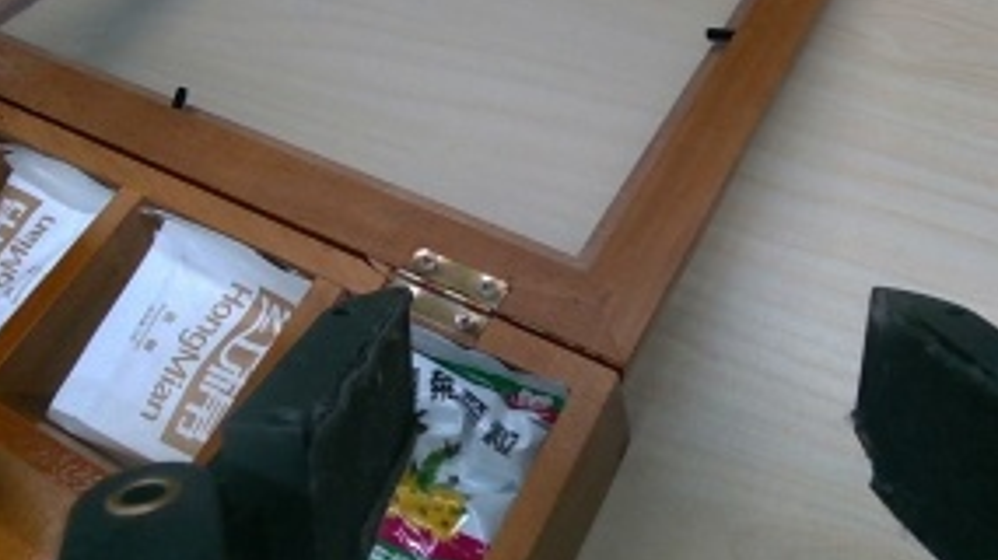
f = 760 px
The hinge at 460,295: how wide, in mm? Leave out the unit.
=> 15
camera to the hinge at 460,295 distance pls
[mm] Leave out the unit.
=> 160
